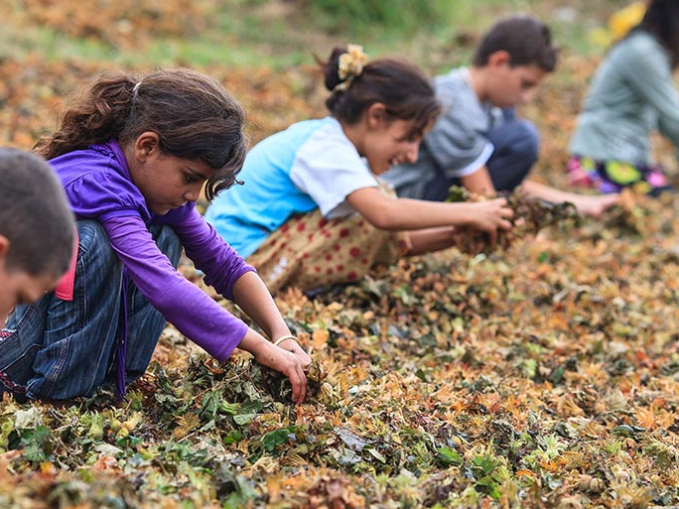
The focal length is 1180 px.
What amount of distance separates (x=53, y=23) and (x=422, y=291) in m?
5.84

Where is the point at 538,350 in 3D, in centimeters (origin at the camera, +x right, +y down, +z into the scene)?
(77, 38, 464)

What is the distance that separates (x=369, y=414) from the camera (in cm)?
355

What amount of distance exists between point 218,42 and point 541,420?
7.07m

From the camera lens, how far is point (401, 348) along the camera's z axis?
451 centimetres

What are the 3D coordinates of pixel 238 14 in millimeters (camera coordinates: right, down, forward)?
(-960, -2283, 11240)

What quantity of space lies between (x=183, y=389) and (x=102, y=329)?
34 centimetres

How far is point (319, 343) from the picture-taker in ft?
13.5

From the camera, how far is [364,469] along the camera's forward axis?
127 inches

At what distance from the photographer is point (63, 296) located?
3.37 meters

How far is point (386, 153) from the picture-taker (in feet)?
15.8

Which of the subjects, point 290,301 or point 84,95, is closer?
point 84,95

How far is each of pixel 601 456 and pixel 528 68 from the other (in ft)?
9.37

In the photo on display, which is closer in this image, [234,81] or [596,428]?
[596,428]

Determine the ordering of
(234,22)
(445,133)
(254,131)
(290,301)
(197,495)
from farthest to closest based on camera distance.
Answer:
(234,22) → (254,131) → (445,133) → (290,301) → (197,495)

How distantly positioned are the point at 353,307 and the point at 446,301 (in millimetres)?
401

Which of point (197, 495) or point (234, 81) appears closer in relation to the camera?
point (197, 495)

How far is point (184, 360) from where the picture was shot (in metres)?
3.99

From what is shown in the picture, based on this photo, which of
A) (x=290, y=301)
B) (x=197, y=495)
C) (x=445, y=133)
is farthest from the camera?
(x=445, y=133)

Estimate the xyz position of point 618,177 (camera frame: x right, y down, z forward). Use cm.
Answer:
(172, -48, 744)

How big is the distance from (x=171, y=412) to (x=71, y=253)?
1157 mm

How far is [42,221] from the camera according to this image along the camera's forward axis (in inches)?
92.8

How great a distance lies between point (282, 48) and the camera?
10.4m
